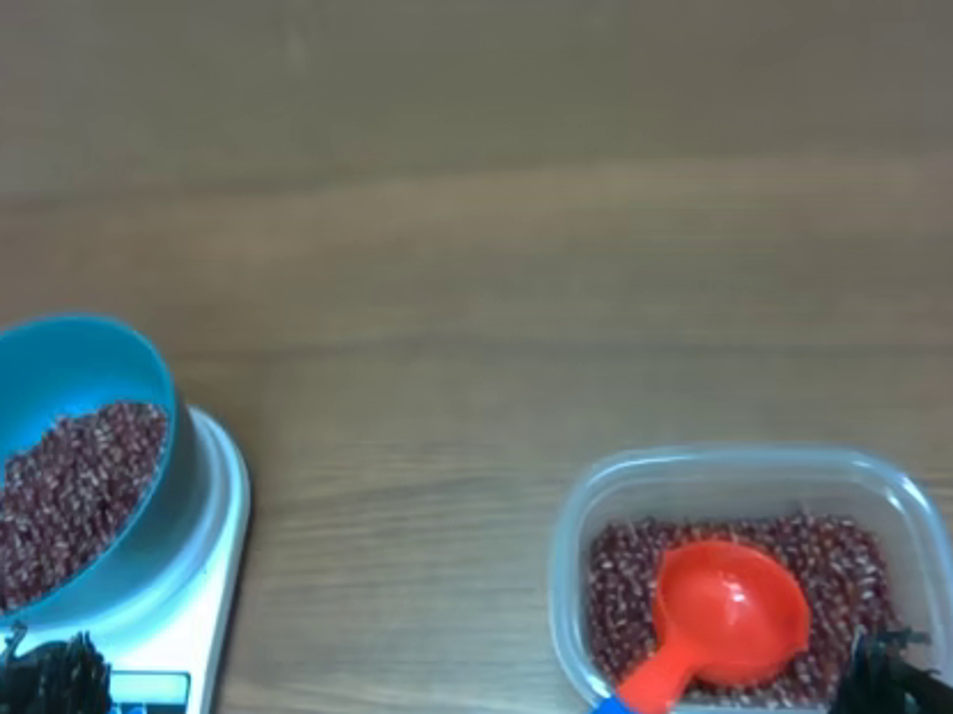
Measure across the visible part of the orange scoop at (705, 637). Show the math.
True size ≈ 5.4 cm
Opposite edges: (656, 620), (786, 665)
Size in the image = √((786 − 656)² + (665 − 620)²) = 138 px
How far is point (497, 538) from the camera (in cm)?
40.7
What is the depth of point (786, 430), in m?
0.41
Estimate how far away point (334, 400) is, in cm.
47.2
